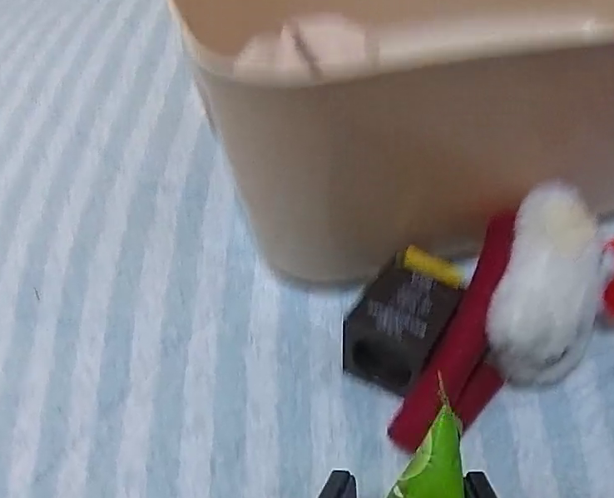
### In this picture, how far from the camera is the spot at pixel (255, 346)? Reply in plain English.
Looks like 242 millimetres.

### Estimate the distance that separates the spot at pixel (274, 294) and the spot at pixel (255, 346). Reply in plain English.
About 26 millimetres, straight-line.

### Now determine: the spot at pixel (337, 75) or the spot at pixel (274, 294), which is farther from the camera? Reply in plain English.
The spot at pixel (274, 294) is further.

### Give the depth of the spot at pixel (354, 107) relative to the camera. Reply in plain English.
Roughly 179 millimetres.

